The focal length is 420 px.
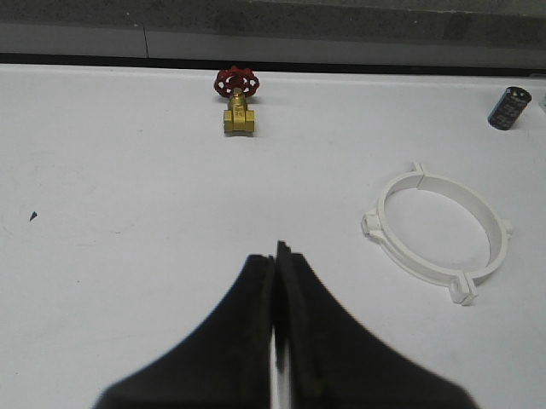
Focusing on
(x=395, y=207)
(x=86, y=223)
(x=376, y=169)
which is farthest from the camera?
(x=376, y=169)

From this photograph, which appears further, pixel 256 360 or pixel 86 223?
pixel 86 223

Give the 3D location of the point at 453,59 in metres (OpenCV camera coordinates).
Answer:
(0.244, -0.172, 0.574)

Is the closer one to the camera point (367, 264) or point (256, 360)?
point (256, 360)

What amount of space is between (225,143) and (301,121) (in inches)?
3.84

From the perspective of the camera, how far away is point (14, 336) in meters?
0.309

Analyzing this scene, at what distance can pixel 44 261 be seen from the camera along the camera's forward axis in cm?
34.9

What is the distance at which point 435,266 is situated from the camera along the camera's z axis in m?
0.361

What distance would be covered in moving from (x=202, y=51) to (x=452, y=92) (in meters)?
0.331

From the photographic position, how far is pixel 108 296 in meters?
0.335

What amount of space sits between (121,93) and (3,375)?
314 mm

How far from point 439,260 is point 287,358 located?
0.349 meters

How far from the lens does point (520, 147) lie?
49.9 cm

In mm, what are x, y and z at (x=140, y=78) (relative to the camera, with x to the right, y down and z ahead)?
(-163, -131, 514)

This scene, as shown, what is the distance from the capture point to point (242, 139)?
18.33 inches

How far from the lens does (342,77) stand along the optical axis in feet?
1.827

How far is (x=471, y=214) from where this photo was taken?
0.429 meters

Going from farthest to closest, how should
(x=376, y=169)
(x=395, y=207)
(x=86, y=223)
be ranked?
(x=376, y=169) > (x=395, y=207) > (x=86, y=223)

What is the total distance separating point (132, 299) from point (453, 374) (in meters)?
0.255

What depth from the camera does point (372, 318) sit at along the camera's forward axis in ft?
1.131

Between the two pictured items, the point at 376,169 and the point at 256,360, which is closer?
the point at 256,360

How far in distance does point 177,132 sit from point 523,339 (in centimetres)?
37.9

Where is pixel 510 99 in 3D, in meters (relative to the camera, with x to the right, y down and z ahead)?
(0.275, -0.101, 0.491)
